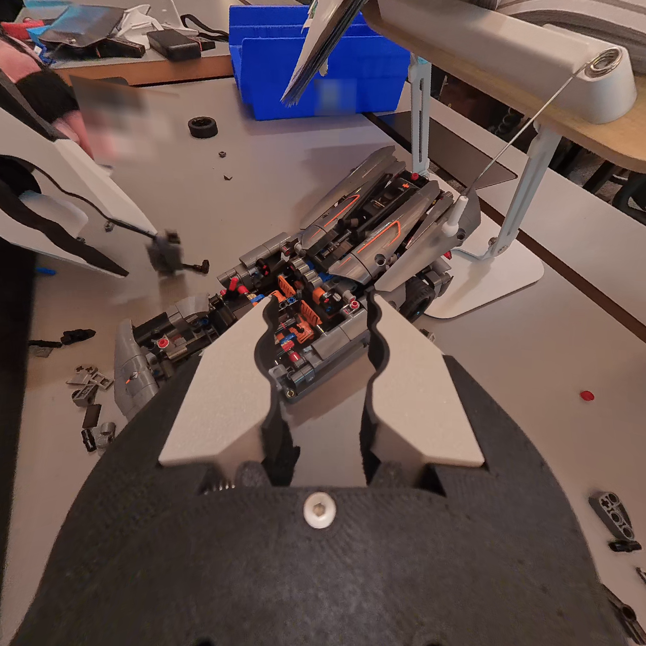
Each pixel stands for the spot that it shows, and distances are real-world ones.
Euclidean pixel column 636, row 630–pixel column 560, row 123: 27.3 cm
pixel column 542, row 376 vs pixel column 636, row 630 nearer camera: Pixel column 636, row 630
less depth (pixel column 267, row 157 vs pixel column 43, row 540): Pixel column 43, row 540
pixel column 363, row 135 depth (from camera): 45.8 cm
